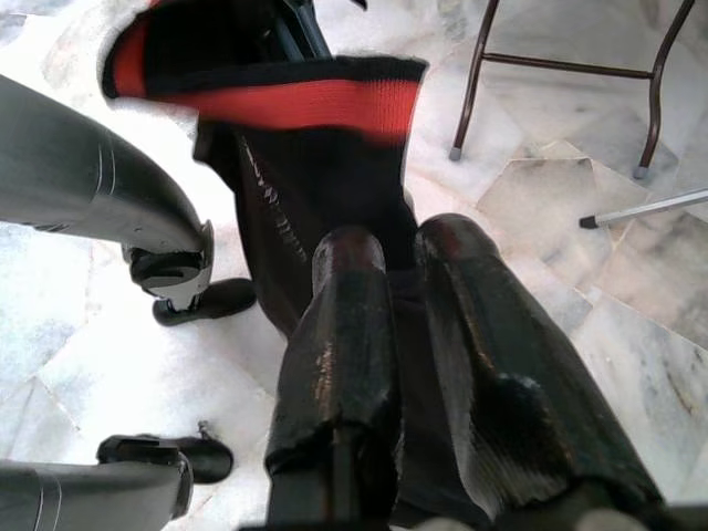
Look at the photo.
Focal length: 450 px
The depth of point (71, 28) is 106.4cm.
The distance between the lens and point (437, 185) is 102.0cm.
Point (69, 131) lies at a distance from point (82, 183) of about 3.7cm.
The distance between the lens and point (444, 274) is 7.8cm.
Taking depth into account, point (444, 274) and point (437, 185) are 97.2cm apart.
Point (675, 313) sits 98.2cm from the camera.
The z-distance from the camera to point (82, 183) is 32.4cm.
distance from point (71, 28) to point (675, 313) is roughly 154.4cm
